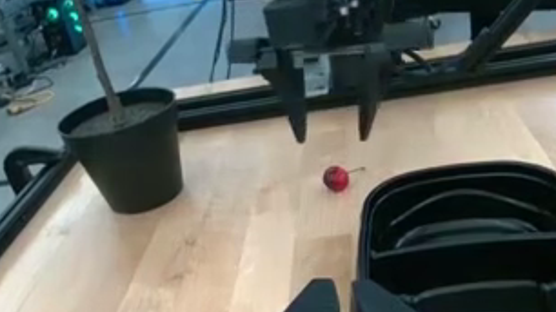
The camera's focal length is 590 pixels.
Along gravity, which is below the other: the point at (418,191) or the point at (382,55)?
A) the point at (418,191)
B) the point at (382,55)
A) the point at (418,191)
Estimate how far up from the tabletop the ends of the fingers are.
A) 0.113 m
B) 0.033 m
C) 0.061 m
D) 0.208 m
D) 0.208 m
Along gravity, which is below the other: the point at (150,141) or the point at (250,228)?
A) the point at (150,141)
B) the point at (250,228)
B) the point at (250,228)
